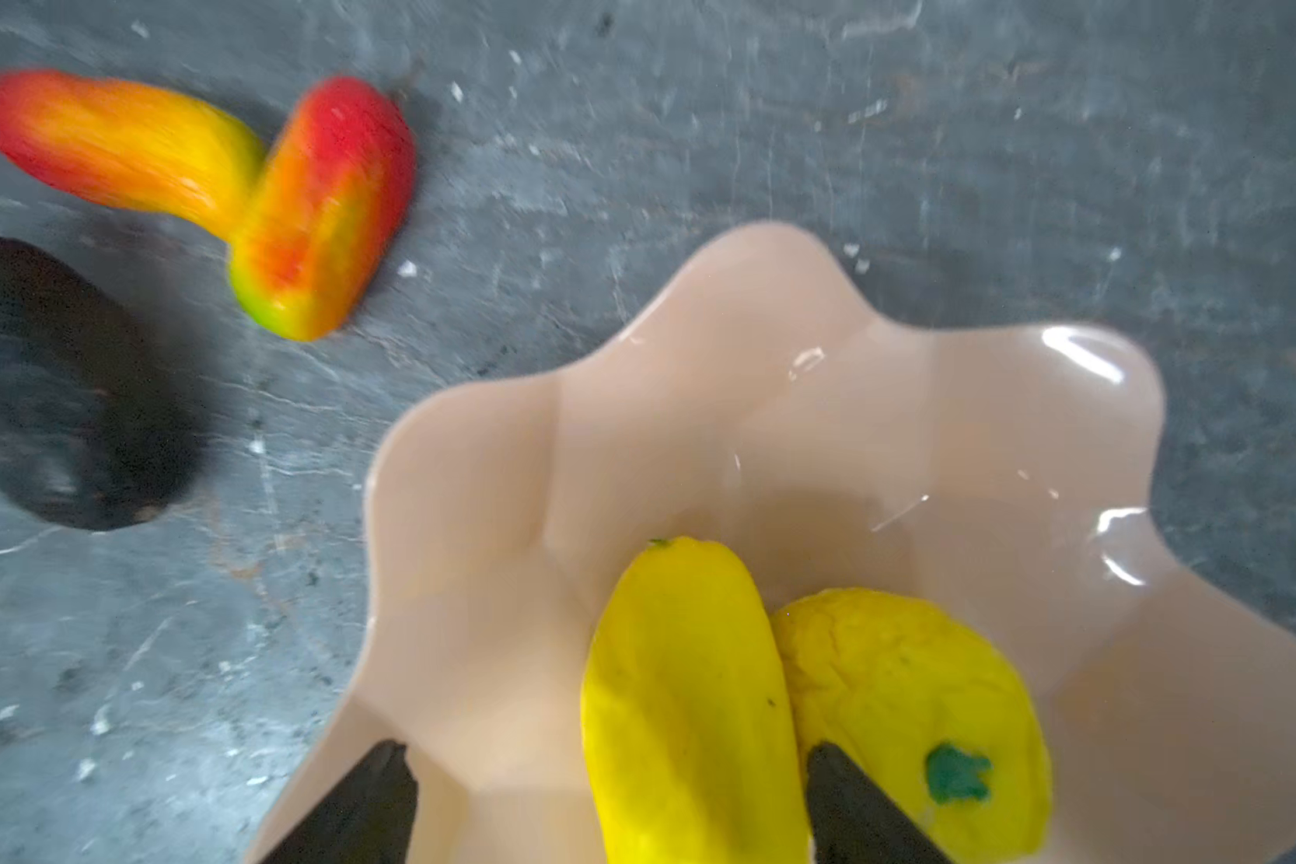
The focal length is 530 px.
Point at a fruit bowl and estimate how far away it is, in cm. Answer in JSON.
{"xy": [934, 464], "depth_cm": 15.7}
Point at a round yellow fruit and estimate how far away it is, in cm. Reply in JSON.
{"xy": [903, 688], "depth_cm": 12.0}
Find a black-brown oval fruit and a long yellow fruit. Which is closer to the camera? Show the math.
Black-brown oval fruit: pixel (27, 367), depth: about 14.2 cm
Long yellow fruit: pixel (685, 711), depth: about 11.5 cm
Comparison: 11.5 < 14.2
Closer to the camera: long yellow fruit
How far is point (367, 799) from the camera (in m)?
0.077
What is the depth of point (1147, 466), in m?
0.135
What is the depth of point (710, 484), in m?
0.165
